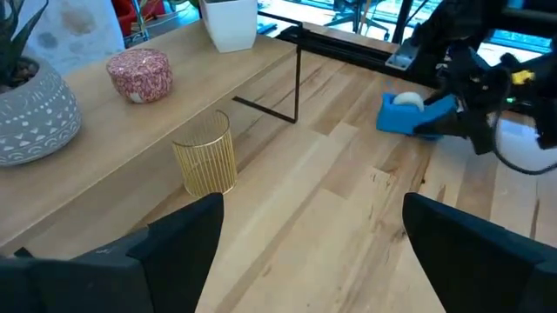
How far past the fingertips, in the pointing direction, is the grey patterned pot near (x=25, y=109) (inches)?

4.5 inches

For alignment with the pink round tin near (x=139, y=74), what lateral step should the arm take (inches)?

Left 6.1 inches

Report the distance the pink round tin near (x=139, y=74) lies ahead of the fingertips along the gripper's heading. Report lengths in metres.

0.202 metres

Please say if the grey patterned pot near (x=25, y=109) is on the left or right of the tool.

Left

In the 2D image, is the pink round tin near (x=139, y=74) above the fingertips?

Yes

